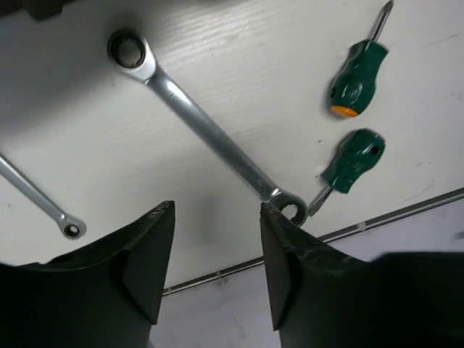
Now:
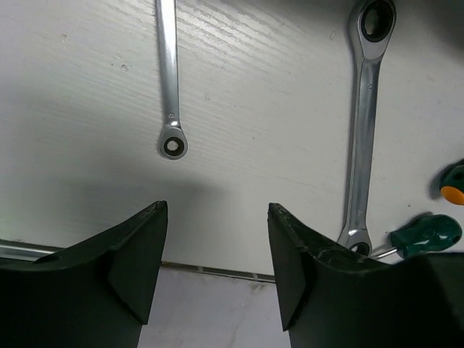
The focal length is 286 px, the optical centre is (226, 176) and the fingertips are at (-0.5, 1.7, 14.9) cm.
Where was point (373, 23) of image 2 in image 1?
[136, 48]
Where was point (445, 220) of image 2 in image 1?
[361, 134]
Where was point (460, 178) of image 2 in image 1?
[334, 94]
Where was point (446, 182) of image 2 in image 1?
[330, 103]
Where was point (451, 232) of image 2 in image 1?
[369, 143]
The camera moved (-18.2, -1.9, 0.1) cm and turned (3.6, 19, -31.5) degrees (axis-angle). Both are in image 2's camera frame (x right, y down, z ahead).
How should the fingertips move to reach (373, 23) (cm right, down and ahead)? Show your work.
Same point in image 1: (136, 48)
Lens distortion: small
Corrected for the turn = (136, 48) rotated by (-3.6, -19, 31.5) degrees = (116, -3)
Shift in x = 116 - 373 = -257 px
Pixels from centre = 116 - 226 = -110 px
Depth = (focal length * move right - pixels from centre * move ahead) / shift = (286 * (-18.2) - (-110) * 0.1) / (-257) = (-5205.2 - (-11)) / (-257) = -5194.2 / (-257) = 20.2 cm
Right of the camera: about 10.6 cm
Down from the camera: about -11.0 cm
From the fingertips = (right, down, depth) - fingertips = (10.6, -11.0, 20.2) - (-0.5, 1.7, 14.9) = (11.1, -12.7, 5.3) cm
Would the fingertips close on that exact spot? no
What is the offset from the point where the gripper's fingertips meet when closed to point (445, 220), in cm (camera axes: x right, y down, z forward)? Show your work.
Same point in image 1: (361, 134)
Lens distortion: small
Corrected for the turn = (361, 134) rotated by (-3.6, -19, 31.5) degrees = (259, 200)
Shift in x = 259 - 445 = -186 px
Pixels from centre = 259 - 226 = 33 px
Depth = (focal length * move right - pixels from centre * move ahead) / shift = (286 * (-18.2) - 33 * 0.1) / (-186) = (-5205.2 - 3.3) / (-186) = -5208.5 / (-186) = 28.0 cm
Right of the camera: about 21.8 cm
Down from the camera: about 4.4 cm
From the fingertips = (right, down, depth) - fingertips = (21.8, 4.4, 28.0) - (-0.5, 1.7, 14.9) = (22.3, 2.7, 13.1) cm
Would the fingertips close on that exact spot? no
